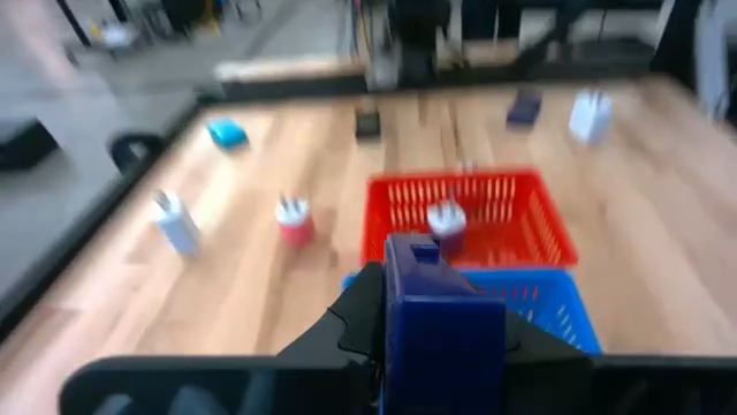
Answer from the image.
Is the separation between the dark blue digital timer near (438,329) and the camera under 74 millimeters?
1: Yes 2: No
1
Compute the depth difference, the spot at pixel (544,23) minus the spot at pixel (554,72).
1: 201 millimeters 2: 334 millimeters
1
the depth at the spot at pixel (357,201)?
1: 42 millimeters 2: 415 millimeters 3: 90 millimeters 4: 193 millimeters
2
